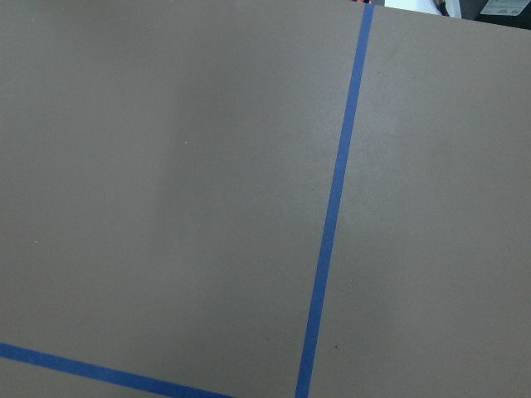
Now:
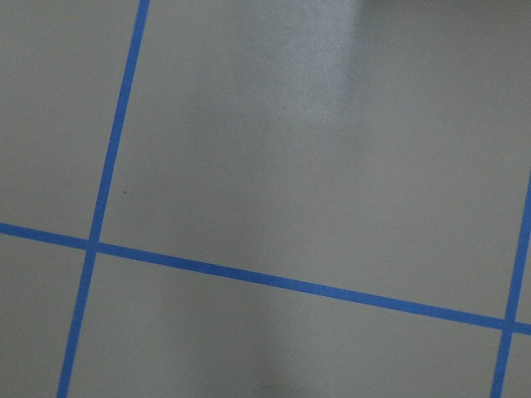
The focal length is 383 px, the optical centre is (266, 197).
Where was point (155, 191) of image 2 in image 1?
[371, 346]
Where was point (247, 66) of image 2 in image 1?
[462, 203]
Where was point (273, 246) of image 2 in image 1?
out of view
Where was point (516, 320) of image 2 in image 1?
out of view
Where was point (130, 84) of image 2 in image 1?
[335, 219]
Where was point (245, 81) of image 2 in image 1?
[461, 219]
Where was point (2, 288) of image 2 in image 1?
out of view
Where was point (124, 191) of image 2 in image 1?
[334, 346]
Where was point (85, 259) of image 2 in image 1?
out of view
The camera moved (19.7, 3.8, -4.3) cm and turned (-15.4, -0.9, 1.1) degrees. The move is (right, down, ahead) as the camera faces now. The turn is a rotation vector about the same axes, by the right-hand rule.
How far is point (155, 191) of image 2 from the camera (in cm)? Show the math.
Same point in image 1: (371, 346)
Lens distortion: small
Corrected for the turn = (371, 346) rotated by (15.4, 0.9, -1.1) degrees = (372, 235)
Parallax in x = 372 - 155 = 217 px
Pixels from centre = 372 - 266 = 106 px
Depth = (focal length * move right - pixels from centre * move ahead) / parallax = (383 * 19.7 - 106 * (-4.3)) / 217 = (7545.1 - (-455.8)) / 217 = 8000.9 / 217 = 36.9 cm
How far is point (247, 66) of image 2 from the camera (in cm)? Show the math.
Same point in image 1: (462, 203)
Lens distortion: small
Corrected for the turn = (462, 203) rotated by (15.4, 0.9, -1.1) degrees = (476, 93)
Parallax in x = 476 - 247 = 229 px
Pixels from centre = 476 - 266 = 210 px
Depth = (focal length * move right - pixels from centre * move ahead) / parallax = (383 * 19.7 - 210 * (-4.3)) / 229 = (7545.1 - (-903)) / 229 = 8448.1 / 229 = 36.9 cm
